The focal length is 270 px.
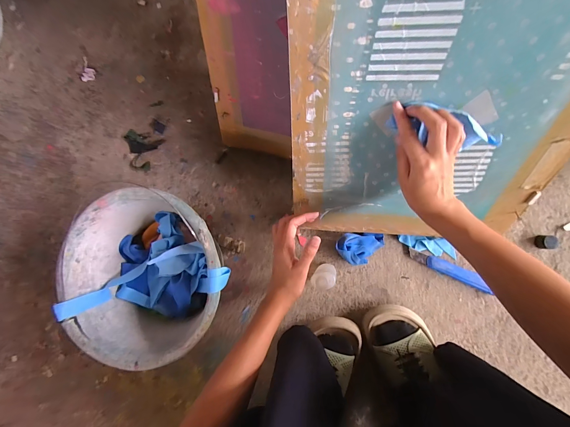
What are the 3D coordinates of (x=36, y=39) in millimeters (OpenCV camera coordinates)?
(-603, -422, 661)

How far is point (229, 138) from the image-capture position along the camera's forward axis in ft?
1.73

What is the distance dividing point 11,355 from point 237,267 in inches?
20.79

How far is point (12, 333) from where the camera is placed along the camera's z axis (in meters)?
0.58

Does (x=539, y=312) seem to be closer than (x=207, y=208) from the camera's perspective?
Yes

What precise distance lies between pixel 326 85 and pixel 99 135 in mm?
541

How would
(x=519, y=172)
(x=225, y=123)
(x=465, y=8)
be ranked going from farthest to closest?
(x=225, y=123), (x=519, y=172), (x=465, y=8)

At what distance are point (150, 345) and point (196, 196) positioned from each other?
0.28 metres

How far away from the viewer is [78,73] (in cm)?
62.6

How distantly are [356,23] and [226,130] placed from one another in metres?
0.31

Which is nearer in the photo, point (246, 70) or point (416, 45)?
point (416, 45)

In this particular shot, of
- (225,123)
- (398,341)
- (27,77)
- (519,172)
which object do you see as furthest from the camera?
(27,77)

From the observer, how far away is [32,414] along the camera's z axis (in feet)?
1.84

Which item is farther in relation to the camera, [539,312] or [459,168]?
[459,168]

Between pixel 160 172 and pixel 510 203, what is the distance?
625 mm

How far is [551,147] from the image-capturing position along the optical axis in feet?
1.10

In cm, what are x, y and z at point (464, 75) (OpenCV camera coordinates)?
(19.3, -14.9, 29.4)

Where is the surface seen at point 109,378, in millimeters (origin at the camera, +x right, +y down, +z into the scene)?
(-346, 327, 538)

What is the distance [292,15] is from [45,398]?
80.9 centimetres

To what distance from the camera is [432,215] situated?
34.3cm

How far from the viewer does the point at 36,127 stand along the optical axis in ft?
2.06

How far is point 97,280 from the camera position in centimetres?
45.2

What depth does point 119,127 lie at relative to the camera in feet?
1.97
